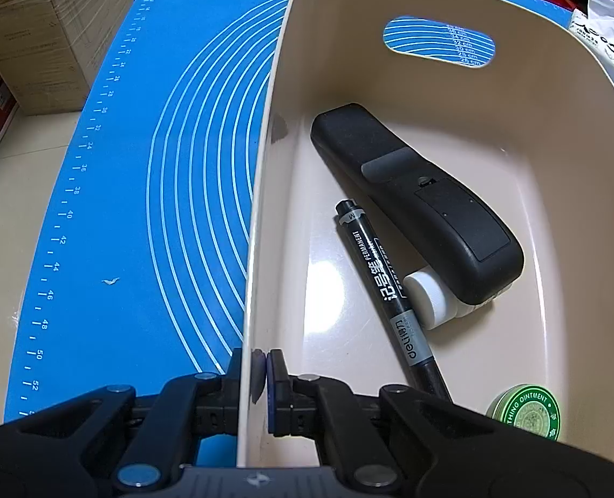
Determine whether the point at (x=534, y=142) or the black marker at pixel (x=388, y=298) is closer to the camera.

black marker at pixel (x=388, y=298)

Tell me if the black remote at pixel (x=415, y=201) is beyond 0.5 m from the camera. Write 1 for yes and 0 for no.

0

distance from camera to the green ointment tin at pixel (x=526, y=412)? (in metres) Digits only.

0.190

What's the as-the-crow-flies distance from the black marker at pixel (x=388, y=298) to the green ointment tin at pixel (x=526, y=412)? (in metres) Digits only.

0.106

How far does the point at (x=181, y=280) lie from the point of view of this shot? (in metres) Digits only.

0.227

